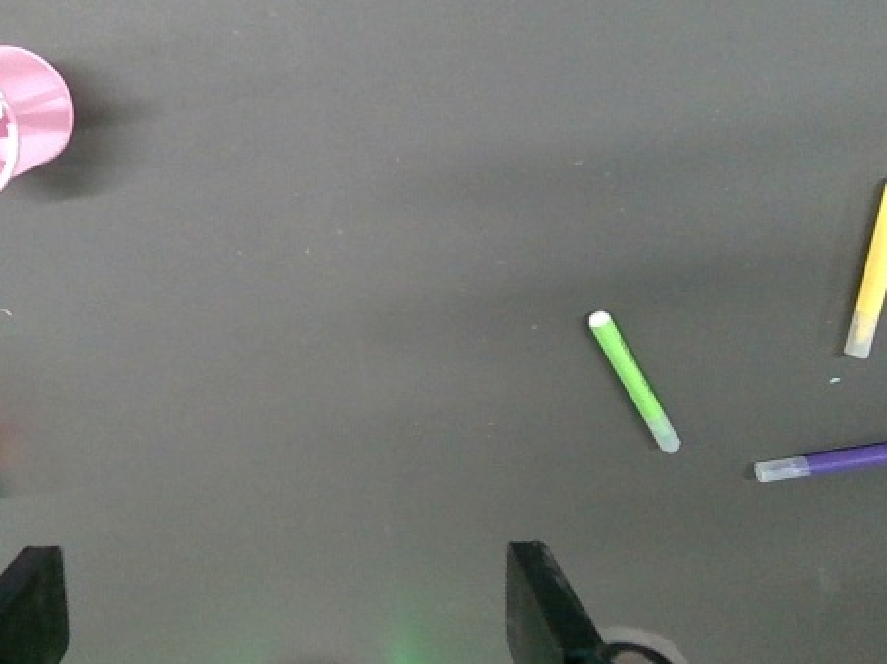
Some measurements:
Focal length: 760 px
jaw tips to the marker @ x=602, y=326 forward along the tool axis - 387 millimeters.
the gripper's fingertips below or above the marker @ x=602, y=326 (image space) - Below.
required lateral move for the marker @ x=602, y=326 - Right.
